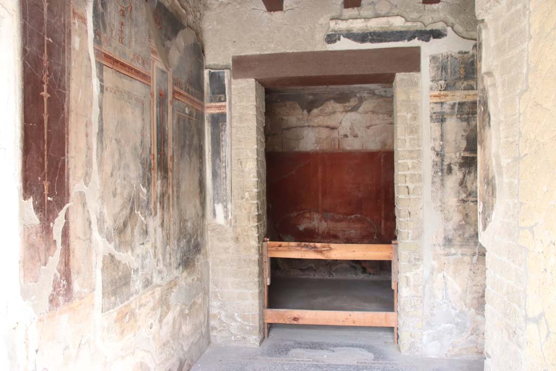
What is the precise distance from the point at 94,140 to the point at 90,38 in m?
0.54

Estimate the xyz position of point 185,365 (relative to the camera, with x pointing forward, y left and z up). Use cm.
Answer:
(340, 74, -145)

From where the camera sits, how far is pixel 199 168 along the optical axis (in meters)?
3.78

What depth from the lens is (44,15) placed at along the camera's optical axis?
185cm

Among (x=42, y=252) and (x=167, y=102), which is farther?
(x=167, y=102)

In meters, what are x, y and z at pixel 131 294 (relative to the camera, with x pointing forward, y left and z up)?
(2.58, 0.90, -0.67)

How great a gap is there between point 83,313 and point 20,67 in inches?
47.2

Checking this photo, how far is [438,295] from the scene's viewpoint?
12.2 ft

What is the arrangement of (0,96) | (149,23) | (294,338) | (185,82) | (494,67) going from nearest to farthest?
(0,96) < (494,67) < (149,23) < (185,82) < (294,338)

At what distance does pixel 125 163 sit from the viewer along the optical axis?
2533mm

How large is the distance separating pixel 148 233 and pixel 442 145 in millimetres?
2560

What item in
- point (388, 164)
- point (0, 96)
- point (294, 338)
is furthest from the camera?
point (388, 164)

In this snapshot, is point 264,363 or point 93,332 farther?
point 264,363

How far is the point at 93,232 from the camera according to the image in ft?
7.27

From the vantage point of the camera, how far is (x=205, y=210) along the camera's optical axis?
3.93 meters

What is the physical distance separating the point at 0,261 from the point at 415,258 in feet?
10.3

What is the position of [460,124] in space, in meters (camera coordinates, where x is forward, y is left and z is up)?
(3.66, -1.59, 0.53)

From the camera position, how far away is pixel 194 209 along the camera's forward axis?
3646mm

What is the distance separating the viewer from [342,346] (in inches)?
156

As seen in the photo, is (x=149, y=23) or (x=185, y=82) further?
(x=185, y=82)

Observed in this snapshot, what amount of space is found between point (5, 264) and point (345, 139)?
484 cm

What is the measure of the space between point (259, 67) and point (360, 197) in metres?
2.75

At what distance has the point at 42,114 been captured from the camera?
1826mm
